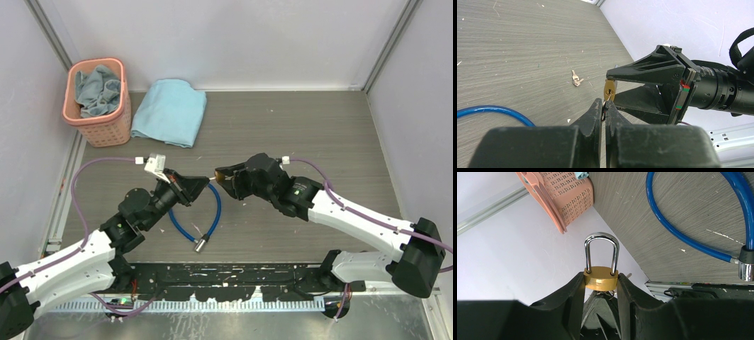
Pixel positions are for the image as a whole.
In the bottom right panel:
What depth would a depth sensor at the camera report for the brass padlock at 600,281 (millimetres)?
approx. 138 mm
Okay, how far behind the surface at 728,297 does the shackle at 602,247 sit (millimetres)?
approx. 421 mm
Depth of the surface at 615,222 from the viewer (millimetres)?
approx. 581 mm
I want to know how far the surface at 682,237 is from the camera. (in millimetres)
approx. 324 mm
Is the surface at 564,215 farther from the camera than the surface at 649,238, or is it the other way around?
the surface at 564,215
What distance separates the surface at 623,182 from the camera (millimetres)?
approx. 388 mm
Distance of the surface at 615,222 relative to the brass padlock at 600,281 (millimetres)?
approx. 474 mm
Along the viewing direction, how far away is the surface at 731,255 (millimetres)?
approx. 263 mm
